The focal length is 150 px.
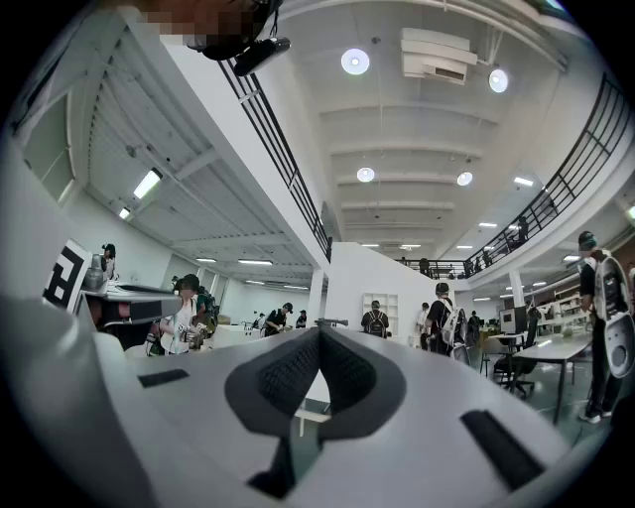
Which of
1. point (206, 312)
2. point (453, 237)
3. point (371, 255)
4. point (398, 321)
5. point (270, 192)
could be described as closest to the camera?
point (270, 192)

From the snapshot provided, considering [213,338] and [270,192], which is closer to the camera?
[270,192]

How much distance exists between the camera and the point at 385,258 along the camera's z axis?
4.86 metres

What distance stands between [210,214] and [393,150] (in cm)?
617.5

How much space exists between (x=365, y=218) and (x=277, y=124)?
6.97m

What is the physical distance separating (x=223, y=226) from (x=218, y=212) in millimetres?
601

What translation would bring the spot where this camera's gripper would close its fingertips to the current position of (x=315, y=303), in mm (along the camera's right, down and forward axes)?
(-119, 1284, 3859)

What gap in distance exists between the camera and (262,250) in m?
4.10

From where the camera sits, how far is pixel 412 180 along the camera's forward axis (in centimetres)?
539.8

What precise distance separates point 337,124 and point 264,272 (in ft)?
21.13

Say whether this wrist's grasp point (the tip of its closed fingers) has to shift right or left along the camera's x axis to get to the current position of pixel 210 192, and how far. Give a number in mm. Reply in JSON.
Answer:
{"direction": "left", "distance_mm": 1914}

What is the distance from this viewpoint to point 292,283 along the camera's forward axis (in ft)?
24.07

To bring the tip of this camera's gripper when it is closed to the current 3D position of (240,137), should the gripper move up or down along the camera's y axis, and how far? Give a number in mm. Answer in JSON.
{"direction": "up", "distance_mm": 1290}

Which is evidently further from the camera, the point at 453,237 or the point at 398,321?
the point at 453,237

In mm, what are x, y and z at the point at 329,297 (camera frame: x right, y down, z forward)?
(338, 1424, 4827)

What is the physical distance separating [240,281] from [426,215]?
1120.4 cm

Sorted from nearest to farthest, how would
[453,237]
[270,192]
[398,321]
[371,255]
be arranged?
1. [270,192]
2. [398,321]
3. [371,255]
4. [453,237]

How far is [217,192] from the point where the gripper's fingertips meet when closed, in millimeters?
2940

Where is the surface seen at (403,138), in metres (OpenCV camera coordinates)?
(2.884, -3.993, 4.009)

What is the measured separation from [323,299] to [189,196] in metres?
6.17

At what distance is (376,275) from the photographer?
468.0 centimetres

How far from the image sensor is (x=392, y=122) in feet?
11.86

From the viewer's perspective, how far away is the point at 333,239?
821.7 centimetres

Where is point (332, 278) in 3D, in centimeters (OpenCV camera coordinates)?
(45.5, 83.5, 509.1)

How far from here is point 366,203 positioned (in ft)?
23.70

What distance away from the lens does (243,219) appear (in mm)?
2868
